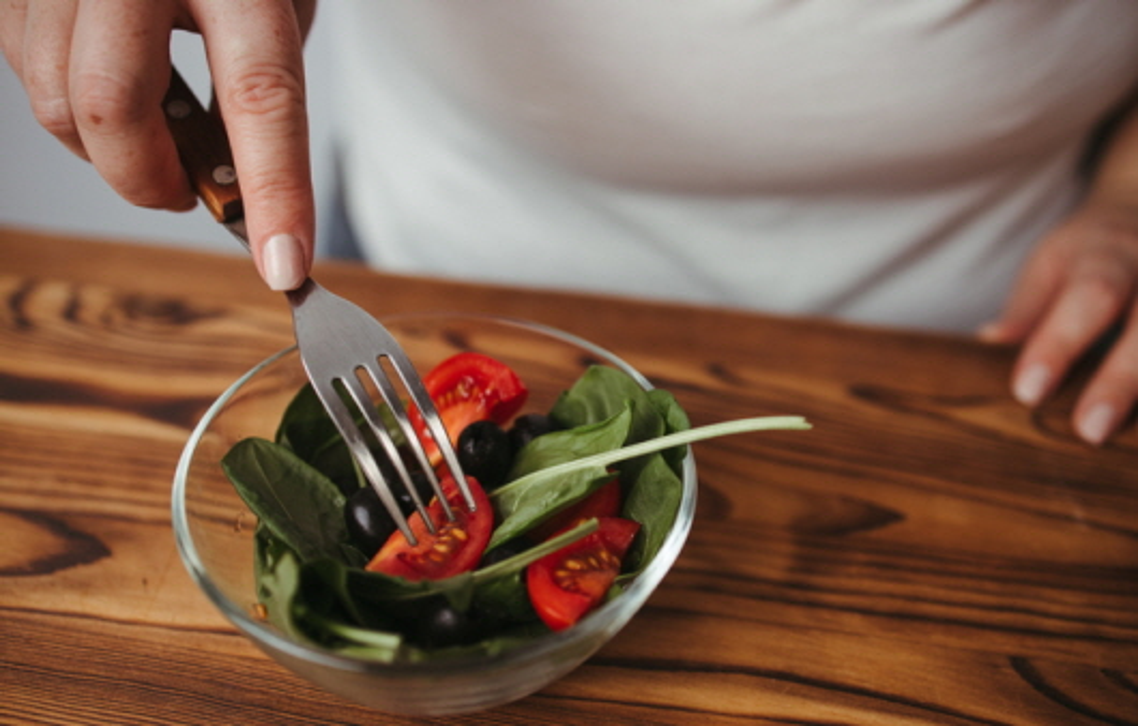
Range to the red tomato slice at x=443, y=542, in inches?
13
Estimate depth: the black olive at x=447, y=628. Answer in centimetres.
30
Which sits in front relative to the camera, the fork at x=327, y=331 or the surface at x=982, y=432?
fork at x=327, y=331
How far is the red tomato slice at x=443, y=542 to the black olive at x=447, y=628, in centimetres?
3
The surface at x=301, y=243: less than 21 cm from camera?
No.
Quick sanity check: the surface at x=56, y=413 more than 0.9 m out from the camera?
No.
